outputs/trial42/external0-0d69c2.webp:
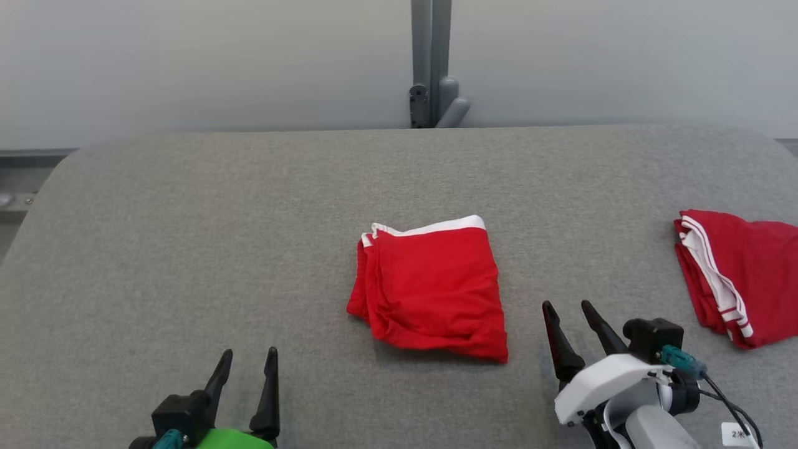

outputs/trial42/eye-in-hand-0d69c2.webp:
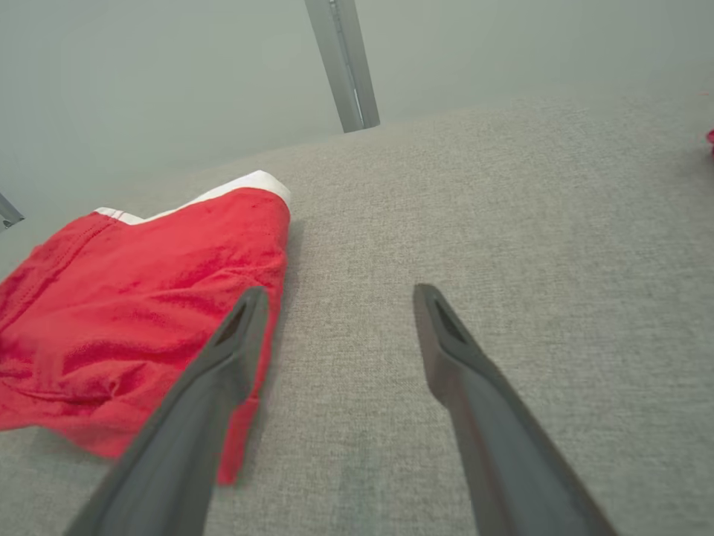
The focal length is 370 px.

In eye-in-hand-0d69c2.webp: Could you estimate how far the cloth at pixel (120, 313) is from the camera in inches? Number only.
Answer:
6.0
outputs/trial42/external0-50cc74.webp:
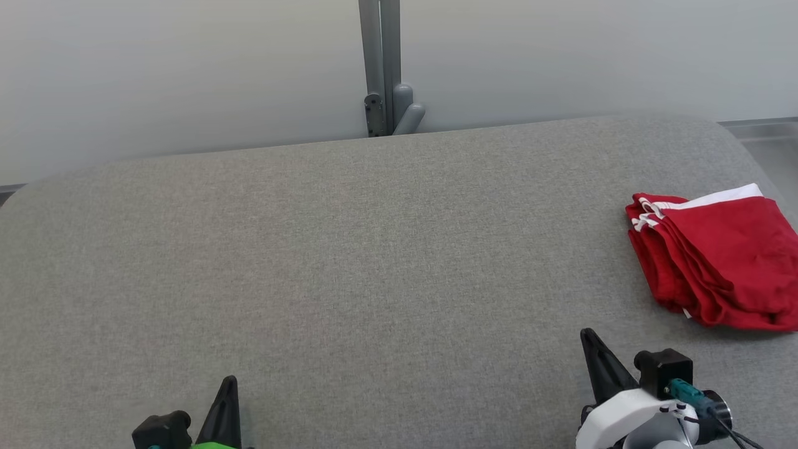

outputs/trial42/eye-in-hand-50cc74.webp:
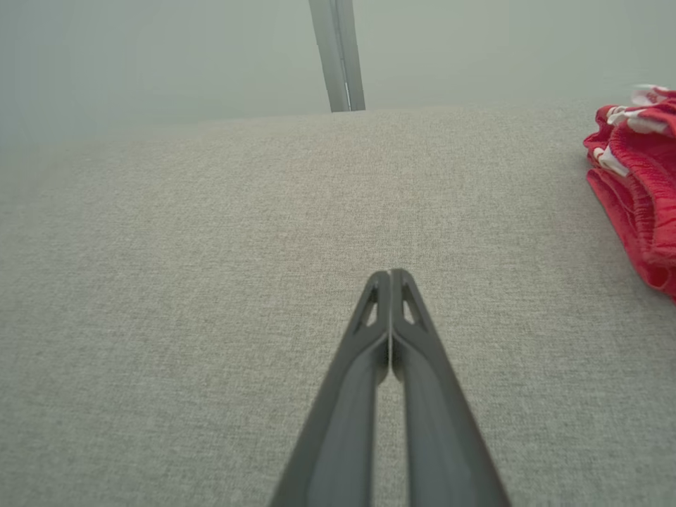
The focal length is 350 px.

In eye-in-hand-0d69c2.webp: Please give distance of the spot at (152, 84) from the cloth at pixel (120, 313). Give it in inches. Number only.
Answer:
24.9
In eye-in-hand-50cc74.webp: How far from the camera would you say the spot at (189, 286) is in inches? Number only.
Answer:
8.3
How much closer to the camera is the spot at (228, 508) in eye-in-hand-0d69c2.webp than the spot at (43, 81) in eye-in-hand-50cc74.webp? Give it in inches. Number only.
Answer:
23.7
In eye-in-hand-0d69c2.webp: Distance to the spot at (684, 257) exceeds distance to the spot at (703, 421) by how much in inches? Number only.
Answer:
1.6
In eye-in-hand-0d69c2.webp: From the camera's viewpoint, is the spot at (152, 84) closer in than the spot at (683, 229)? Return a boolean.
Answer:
false
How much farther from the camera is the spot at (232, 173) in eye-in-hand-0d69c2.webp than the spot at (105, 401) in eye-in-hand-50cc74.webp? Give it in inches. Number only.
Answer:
7.6
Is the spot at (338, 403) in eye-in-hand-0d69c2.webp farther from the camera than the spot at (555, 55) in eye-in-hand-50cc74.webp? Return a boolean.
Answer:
false
